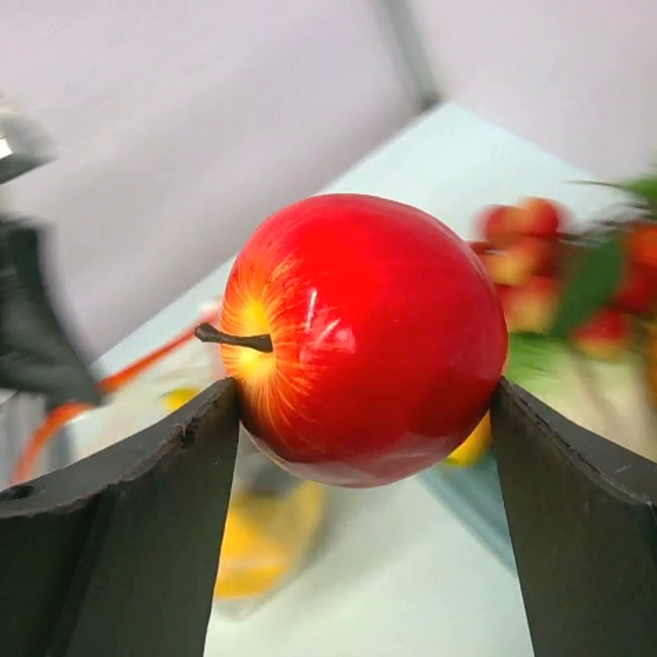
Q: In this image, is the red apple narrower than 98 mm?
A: yes
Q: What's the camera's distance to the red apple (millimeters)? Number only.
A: 114
